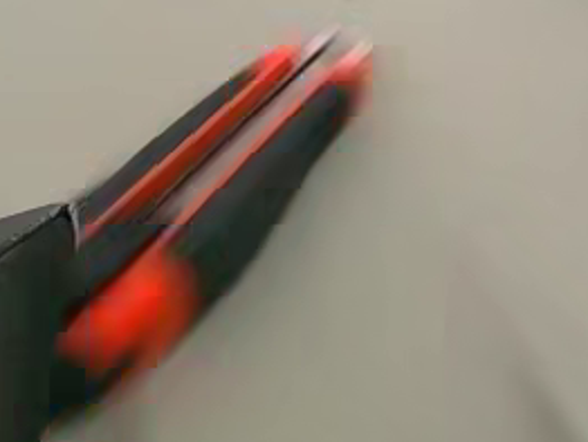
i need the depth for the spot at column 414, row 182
0.198 metres
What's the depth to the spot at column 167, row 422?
0.147 metres
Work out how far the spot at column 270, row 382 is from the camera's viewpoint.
0.154 metres
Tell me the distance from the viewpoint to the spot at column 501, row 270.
0.175 metres
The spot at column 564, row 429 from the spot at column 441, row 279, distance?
0.039 metres
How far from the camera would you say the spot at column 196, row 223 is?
0.166 metres
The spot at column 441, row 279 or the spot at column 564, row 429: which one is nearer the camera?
The spot at column 564, row 429
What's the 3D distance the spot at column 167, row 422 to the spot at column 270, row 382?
0.019 metres
